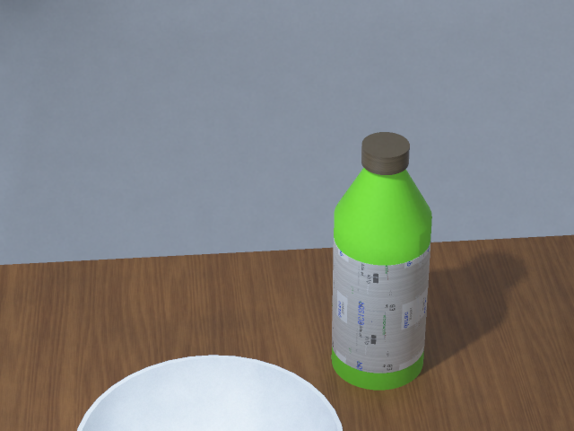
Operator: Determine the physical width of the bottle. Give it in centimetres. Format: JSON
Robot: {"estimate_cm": 6.2}
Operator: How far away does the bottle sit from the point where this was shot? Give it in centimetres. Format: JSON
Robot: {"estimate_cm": 100.8}
